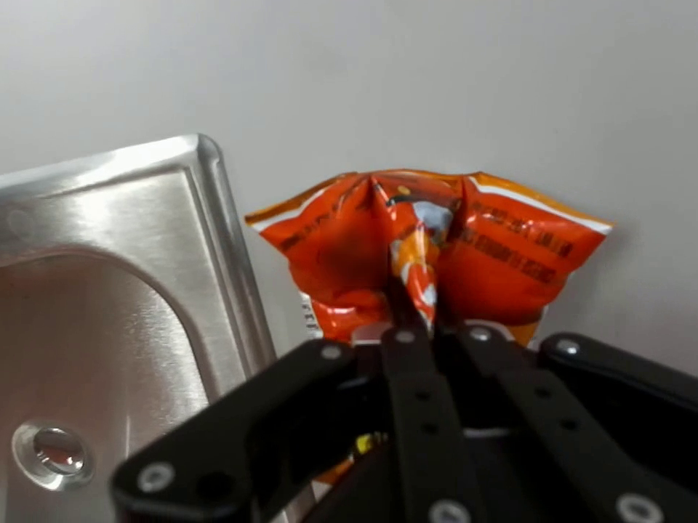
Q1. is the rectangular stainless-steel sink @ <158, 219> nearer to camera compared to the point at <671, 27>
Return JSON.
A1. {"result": false}

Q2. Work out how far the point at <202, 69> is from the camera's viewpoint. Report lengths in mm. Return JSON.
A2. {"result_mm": 178}

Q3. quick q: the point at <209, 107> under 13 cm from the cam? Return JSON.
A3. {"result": false}

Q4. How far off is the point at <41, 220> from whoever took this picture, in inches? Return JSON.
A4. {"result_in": 7.9}

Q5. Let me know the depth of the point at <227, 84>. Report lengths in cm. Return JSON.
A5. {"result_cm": 17.9}

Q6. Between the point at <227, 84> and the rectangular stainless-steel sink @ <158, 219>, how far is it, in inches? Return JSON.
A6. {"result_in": 2.2}

